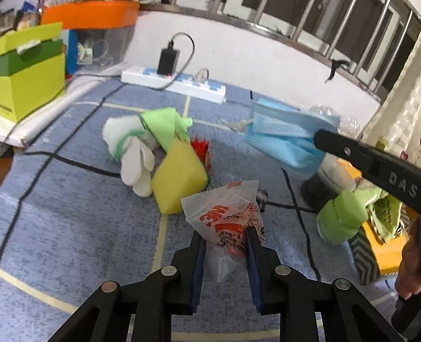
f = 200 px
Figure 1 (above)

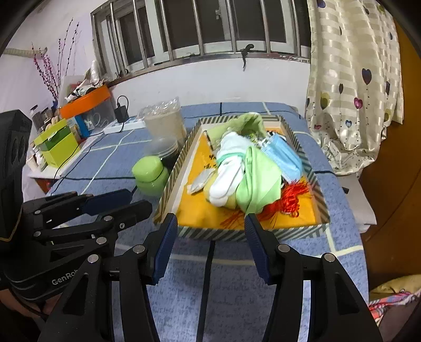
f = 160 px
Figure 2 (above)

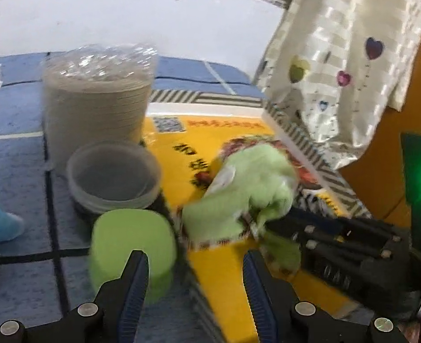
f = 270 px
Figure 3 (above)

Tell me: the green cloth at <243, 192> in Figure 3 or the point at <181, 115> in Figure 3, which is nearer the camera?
The green cloth at <243, 192> in Figure 3.

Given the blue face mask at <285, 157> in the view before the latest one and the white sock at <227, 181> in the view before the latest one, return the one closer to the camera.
The white sock.

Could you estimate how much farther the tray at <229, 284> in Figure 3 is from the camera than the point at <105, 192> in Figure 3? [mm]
36 millimetres.

